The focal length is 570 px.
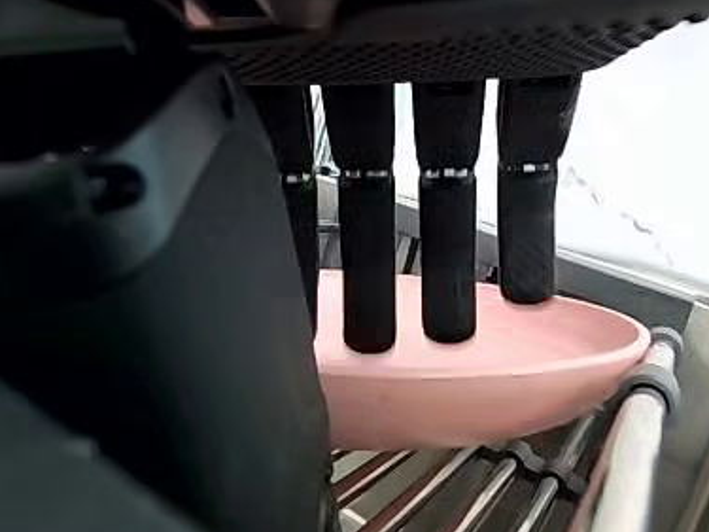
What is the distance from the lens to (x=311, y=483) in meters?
0.073

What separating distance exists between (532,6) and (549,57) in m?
0.019

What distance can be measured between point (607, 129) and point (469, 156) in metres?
0.357

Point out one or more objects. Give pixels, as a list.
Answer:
- dish [486, 385]

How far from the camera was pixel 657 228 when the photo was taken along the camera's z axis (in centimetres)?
42.1

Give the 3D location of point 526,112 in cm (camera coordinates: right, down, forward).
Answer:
(3.8, -3.3, 12.0)

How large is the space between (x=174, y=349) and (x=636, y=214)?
1.463ft

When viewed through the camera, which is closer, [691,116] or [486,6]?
[486,6]

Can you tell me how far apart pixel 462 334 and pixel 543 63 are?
3.67 inches

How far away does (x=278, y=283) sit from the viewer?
6.8 centimetres

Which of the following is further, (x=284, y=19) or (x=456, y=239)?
(x=456, y=239)

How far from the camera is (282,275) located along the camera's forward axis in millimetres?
69

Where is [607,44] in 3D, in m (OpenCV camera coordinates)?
(0.033, -0.029, 0.071)

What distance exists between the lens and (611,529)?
8.3cm

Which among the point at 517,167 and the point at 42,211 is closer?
the point at 42,211

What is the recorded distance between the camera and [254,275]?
6.3 centimetres

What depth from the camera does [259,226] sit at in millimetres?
65

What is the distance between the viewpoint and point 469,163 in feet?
0.459
